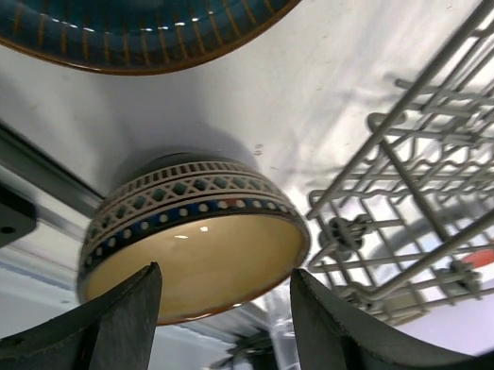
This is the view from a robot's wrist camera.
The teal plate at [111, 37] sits 9.3 cm from the gripper's fingertips.
